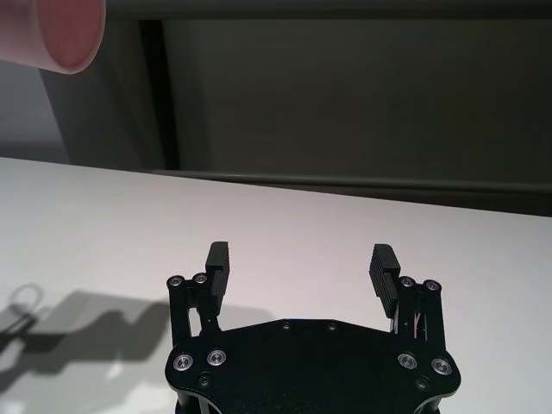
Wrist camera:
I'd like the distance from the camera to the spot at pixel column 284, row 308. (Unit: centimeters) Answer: 28.8 centimeters.
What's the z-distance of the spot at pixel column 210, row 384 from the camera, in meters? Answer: 0.097 meters.
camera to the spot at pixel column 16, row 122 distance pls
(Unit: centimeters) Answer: 59.7 centimeters.
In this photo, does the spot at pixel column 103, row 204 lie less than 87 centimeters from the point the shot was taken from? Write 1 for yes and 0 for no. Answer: 1
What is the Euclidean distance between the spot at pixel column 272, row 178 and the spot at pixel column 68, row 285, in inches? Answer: 20.8 inches.
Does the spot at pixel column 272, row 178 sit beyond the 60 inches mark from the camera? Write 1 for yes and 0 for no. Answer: 0
